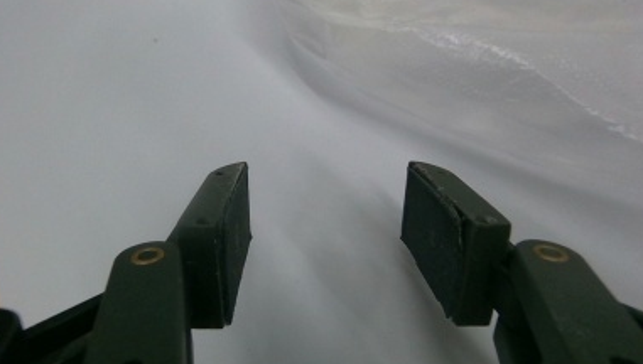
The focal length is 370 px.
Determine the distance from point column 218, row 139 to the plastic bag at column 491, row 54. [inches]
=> 4.4 inches
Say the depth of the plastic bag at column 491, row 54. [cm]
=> 13.9 centimetres
